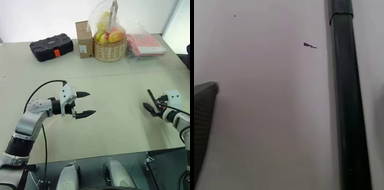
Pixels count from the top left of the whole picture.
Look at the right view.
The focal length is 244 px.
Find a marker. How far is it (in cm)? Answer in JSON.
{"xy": [347, 110], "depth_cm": 9.5}
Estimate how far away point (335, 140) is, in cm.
9.8
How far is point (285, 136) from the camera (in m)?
0.10
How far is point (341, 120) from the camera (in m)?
0.10
